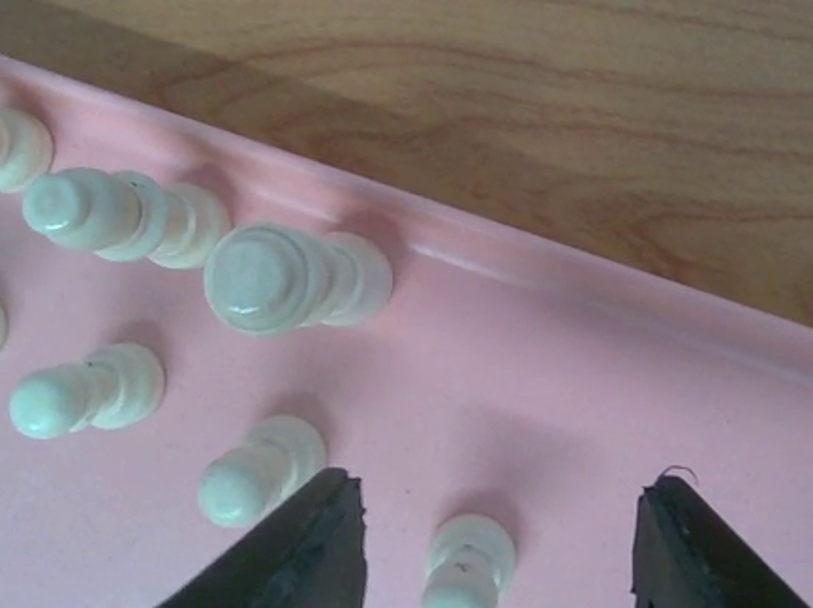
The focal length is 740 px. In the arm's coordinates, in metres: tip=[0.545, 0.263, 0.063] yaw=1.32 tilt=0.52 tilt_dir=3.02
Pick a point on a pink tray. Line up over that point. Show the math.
Pink tray: at (532, 376)
Spot straight below the gripper: (524, 449)
Gap right in the picture ≈ 0.002 m
Gap up in the picture ≈ 0.014 m
Picture right, in the arm's axes = (cos(yaw), sin(yaw)) = (cos(1.32), sin(1.32)) = (0.248, 0.969)
Picture up, in the arm's axes = (-sin(yaw), cos(yaw)) = (-0.969, 0.248)
Move = gap right * picture right + gap up * picture up = 0.002 * (0.248, 0.969) + 0.014 * (-0.969, 0.248) = (-0.013, 0.005) m
New position = tip + move = (0.545, 0.263) + (-0.013, 0.005) = (0.532, 0.268) m
Distance to move = sqrt((-0.013)^2 + 0.005^2) = 0.014 m
Already lined up (within 0.02 m)? 0.014 < 0.02, so yes
